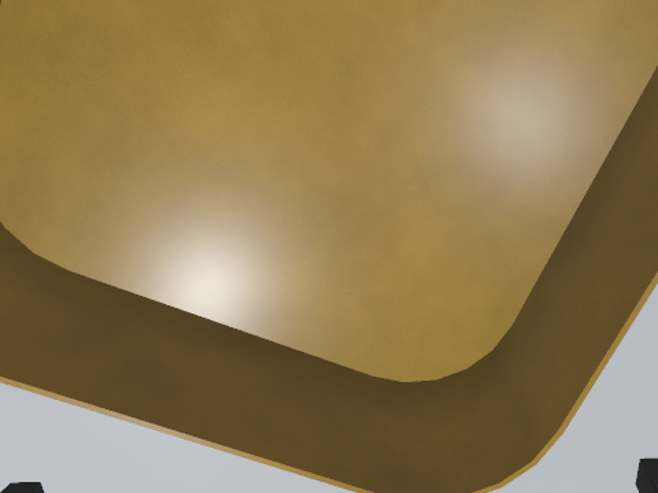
[request] Distance the end effector must still advance to come level with the bin @ (342, 211)?
[reply] 19.0 cm
[request] In this wrist-cam shot, is the bin @ (342, 211) on the left or the right side of the fingers?
[reply] Left
[request] How would the gripper need to translate, in its own coordinates, for its tips to touch pixel (195, 106)?
[reply] Left: 6.9 cm, then up: 1.4 cm, then forward: 19.2 cm
[request] With a tolerance of 5 cm, is the gripper pointed at pixel (421, 469)? Reply YES or NO.
[reply] NO
